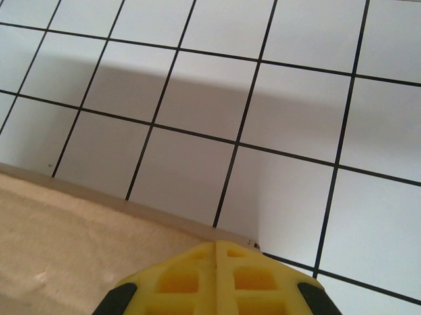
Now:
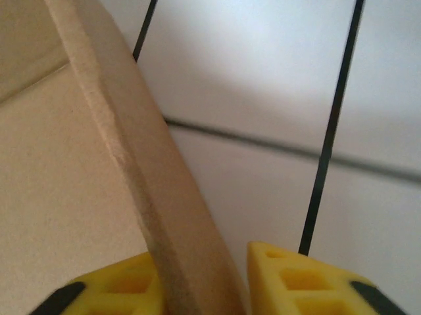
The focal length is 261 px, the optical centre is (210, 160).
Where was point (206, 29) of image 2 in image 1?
[279, 105]
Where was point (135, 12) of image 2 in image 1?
[242, 95]
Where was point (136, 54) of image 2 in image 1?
[244, 116]
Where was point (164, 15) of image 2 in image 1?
[257, 97]
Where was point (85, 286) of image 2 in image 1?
on the gripper
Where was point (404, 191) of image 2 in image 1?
[370, 178]
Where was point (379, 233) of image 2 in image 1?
[360, 195]
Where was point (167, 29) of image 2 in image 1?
[259, 104]
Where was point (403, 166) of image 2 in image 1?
[369, 168]
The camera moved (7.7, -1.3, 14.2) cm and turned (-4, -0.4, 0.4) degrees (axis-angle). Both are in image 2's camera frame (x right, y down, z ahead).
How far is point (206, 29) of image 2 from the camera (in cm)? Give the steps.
Same point in image 1: (279, 105)
Lens distortion: small
Corrected for the turn = (279, 105) rotated by (4, 0.4, -0.4) degrees = (282, 85)
Shift in x = 282 - 206 = 76 px
Pixels from centre = 282 - 210 = 72 px
Depth = (focal length × move right - pixels from centre × move ahead) / shift = (261 × 7.7 - 72 × 14.2) / 76 = (2009.7 - 1022.4) / 76 = 987.3 / 76 = 13.0 cm
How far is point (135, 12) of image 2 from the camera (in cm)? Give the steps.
Same point in image 1: (242, 95)
Lens distortion: small
Corrected for the turn = (242, 95) rotated by (4, 0.4, -0.4) degrees = (244, 75)
Shift in x = 244 - 135 = 109 px
Pixels from centre = 244 - 210 = 34 px
Depth = (focal length × move right - pixels from centre × move ahead) / shift = (261 × 7.7 - 34 × 14.2) / 109 = (2009.7 - 482.8) / 109 = 1526.9 / 109 = 14.0 cm
